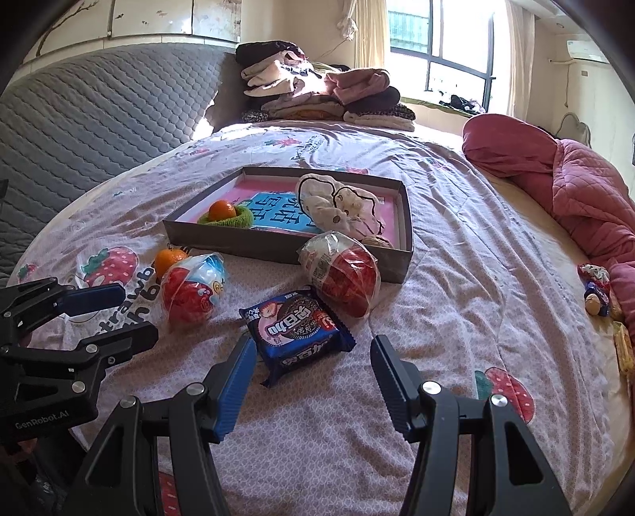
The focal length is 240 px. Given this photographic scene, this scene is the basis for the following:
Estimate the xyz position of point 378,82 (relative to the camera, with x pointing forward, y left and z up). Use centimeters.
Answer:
(91.5, -32.5, 99.7)

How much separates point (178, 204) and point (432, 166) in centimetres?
58.6

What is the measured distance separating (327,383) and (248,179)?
41.2cm

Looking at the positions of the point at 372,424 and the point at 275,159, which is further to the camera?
the point at 275,159

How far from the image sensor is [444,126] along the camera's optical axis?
210.7 cm

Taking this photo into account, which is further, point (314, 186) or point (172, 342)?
point (314, 186)

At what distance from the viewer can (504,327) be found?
0.184 metres

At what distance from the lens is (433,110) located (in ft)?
6.677

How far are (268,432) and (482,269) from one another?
27.1 cm

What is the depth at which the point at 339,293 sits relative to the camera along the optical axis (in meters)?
0.184

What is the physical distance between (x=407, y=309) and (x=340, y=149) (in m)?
0.551

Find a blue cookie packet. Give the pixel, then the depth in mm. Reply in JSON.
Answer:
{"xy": [297, 330], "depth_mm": 164}

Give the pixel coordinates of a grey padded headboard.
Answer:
(99,110)

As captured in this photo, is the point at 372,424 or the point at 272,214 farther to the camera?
the point at 272,214

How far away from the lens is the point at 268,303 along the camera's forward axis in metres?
0.181

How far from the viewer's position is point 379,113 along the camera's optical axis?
3.387 feet

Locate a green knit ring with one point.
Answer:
(242,218)

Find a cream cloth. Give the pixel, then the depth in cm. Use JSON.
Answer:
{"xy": [341, 210], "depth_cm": 27.0}

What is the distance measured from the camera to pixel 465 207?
385 mm

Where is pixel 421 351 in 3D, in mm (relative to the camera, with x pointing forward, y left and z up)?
(170, -82, -57)

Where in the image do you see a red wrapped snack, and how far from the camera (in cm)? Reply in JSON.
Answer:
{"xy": [190, 293], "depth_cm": 16.1}

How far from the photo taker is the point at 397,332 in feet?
0.611

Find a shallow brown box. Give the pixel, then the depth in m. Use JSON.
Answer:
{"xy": [403, 258], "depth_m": 0.217}
